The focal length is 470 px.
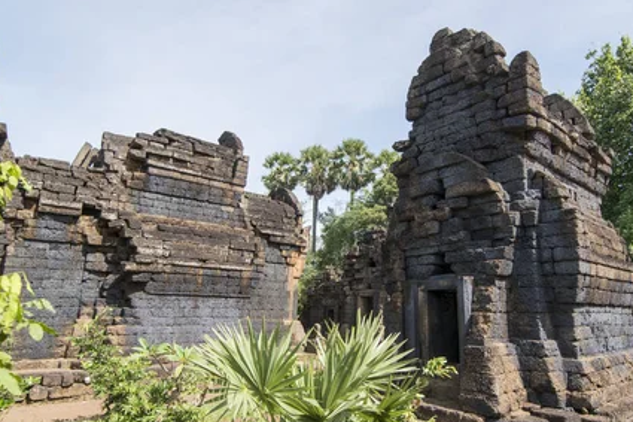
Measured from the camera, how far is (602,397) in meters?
6.28

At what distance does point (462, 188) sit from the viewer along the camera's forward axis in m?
7.46

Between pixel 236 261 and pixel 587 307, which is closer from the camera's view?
pixel 587 307

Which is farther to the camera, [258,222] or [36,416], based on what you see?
[258,222]

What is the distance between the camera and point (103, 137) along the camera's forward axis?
461 inches

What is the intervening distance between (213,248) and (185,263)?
85 cm

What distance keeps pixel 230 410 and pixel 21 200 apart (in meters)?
8.73

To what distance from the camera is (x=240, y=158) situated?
13.1 m

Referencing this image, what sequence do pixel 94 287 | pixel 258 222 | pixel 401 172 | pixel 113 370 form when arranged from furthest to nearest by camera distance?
pixel 258 222 → pixel 94 287 → pixel 401 172 → pixel 113 370

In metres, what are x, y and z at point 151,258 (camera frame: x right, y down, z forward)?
(-3.66, 1.07, 10.65)

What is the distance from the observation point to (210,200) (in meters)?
12.4

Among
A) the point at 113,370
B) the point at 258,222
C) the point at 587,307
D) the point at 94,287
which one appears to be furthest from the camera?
the point at 258,222

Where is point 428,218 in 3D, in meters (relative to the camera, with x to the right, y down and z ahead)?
(1.92, 0.13, 7.96)

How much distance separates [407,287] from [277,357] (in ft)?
15.3

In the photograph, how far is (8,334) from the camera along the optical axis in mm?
2147

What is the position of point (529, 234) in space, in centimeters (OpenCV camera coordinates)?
(325, 36, 696)

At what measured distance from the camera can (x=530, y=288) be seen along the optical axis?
6719 mm

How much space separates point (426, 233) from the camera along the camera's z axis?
793 centimetres

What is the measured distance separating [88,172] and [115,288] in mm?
2683

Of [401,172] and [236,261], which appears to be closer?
[401,172]

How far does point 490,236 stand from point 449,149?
71.0 inches

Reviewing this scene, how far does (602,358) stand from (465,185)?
11.0ft

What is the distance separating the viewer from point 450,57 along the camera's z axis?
8.40 m
